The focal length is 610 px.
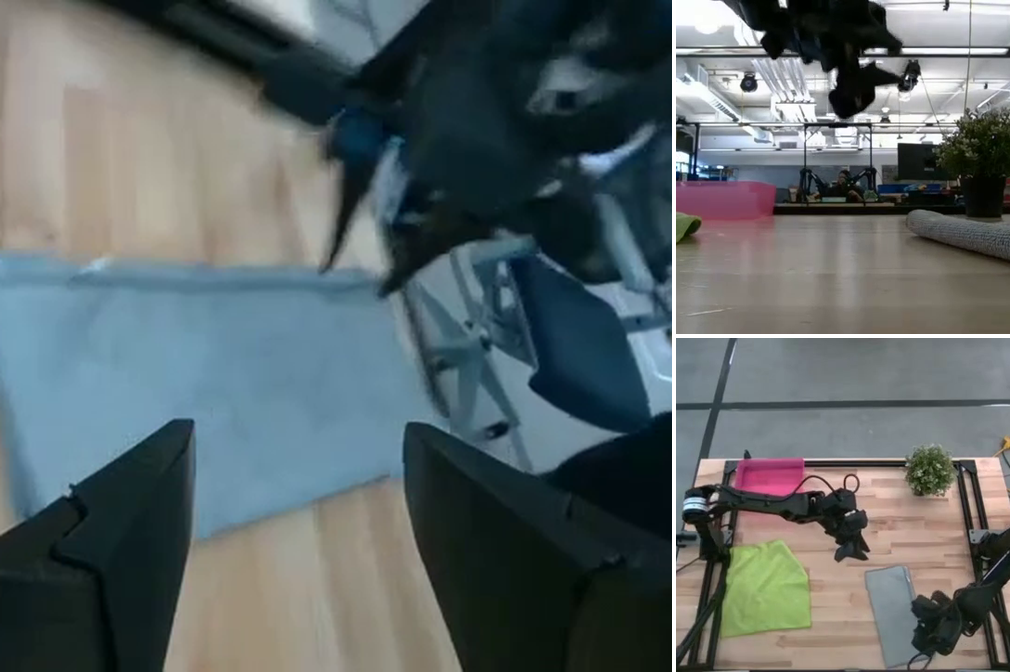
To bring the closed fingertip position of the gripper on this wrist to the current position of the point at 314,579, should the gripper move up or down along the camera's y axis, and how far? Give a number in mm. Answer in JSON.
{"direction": "down", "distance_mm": 108}

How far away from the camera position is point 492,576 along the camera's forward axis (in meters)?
0.08

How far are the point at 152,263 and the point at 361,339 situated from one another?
0.17m

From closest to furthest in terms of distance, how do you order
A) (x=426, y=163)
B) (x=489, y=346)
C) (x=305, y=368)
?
(x=426, y=163) < (x=305, y=368) < (x=489, y=346)

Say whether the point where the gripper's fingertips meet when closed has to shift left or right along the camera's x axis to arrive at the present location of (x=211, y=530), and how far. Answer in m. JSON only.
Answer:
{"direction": "left", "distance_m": 0.053}

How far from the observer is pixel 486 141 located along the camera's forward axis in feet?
0.82

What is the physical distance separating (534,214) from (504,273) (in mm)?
1391

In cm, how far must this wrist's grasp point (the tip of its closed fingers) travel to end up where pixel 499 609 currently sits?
4.4

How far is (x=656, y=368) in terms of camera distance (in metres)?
3.13

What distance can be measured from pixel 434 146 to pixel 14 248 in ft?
0.65

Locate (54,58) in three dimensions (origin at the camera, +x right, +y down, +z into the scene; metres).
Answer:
(-0.170, -0.169, 0.347)

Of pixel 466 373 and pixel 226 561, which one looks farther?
pixel 466 373

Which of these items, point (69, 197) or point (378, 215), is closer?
point (69, 197)

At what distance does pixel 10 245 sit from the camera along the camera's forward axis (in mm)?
273

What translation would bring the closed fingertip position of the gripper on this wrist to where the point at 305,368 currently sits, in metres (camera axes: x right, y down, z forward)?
(-0.014, 0.000, 0.272)

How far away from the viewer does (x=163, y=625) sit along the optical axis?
0.263ft

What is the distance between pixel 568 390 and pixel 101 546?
155.6cm

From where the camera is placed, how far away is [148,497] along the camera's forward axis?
0.235ft

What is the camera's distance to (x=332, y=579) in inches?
12.83

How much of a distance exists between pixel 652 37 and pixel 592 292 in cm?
170.6

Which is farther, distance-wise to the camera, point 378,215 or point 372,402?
point 378,215

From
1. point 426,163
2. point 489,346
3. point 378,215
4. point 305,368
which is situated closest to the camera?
point 426,163

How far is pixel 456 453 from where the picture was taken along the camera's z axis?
0.09 meters

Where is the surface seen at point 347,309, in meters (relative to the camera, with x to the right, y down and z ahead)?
(0.007, -0.019, 0.442)

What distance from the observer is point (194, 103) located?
1.389 ft

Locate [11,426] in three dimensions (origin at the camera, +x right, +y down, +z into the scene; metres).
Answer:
(-0.135, 0.038, 0.235)

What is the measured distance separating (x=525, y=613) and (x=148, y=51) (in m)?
0.44
